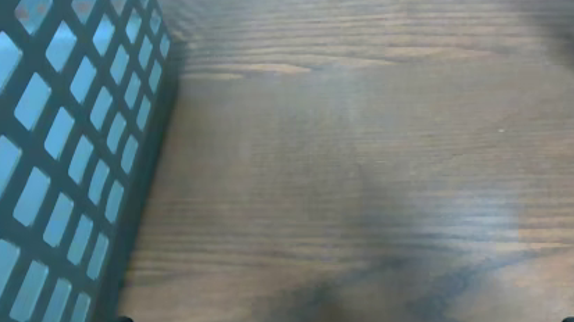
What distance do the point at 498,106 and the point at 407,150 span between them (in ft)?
0.275

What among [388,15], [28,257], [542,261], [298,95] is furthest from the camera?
[388,15]

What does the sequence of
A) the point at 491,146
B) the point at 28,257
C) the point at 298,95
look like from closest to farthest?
the point at 28,257 → the point at 491,146 → the point at 298,95

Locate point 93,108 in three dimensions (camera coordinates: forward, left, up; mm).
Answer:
(269, 106, 29)

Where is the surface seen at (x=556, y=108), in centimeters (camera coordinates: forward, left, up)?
(33.1, -21.1, 4.1)

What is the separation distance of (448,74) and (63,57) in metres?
0.278

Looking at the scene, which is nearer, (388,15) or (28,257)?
(28,257)

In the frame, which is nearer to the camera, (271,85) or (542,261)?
(542,261)

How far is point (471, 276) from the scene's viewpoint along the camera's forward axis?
0.894 feet

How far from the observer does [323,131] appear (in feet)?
1.183

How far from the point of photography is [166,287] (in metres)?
0.310

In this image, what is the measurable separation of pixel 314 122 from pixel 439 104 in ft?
0.334

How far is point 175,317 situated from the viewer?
0.297 metres

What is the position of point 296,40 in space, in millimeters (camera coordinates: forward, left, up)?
(427, -10, 111)

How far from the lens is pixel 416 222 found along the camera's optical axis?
0.987 ft

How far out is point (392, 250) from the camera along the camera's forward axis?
0.293 metres

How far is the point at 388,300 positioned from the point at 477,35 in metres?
0.255

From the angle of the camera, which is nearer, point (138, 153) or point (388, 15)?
point (138, 153)

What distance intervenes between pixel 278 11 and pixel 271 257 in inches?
10.18

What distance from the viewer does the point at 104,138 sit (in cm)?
28.1

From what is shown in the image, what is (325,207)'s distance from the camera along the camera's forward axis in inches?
12.63

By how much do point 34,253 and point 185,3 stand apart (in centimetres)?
34.0

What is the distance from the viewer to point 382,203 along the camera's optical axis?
31.4 centimetres
